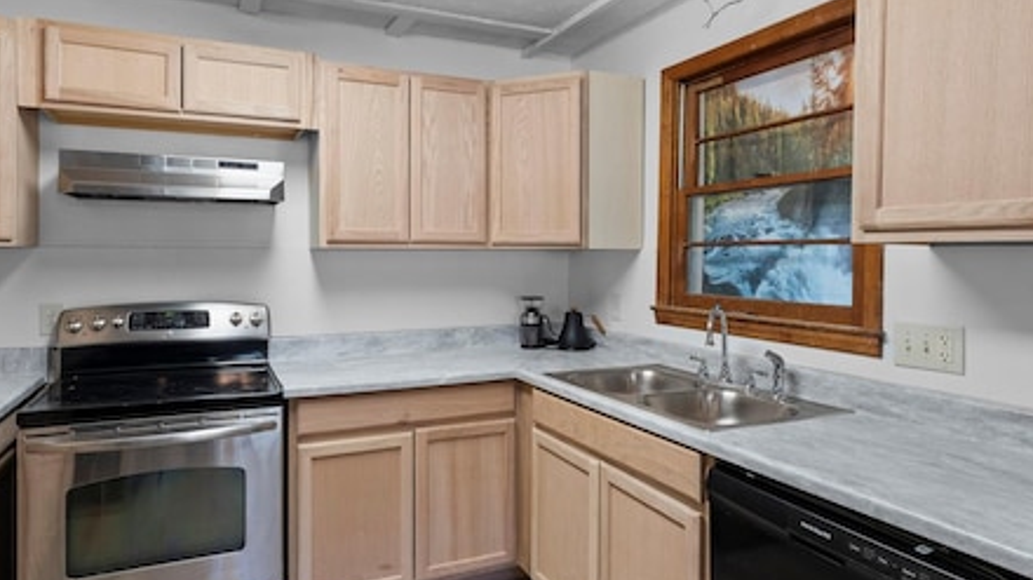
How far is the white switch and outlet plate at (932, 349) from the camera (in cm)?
167.8
